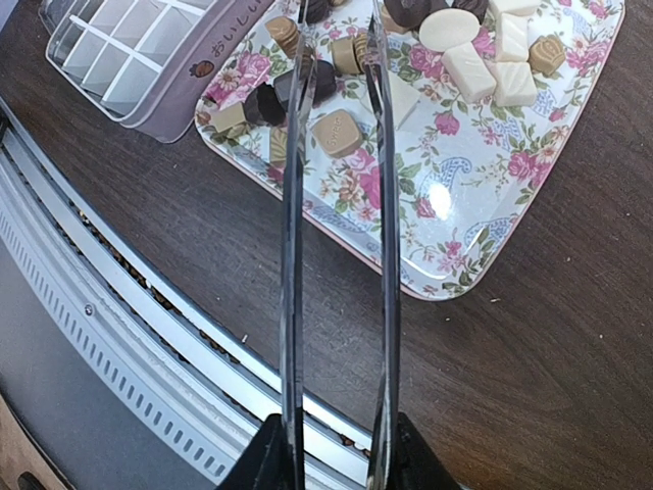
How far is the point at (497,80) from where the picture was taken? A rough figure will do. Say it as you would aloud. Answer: Eighteen centimetres
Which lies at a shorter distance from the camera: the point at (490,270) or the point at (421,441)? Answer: The point at (421,441)
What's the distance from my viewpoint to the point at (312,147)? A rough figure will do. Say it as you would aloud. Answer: Twenty-one centimetres
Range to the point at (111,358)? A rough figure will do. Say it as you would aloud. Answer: Twenty-five centimetres
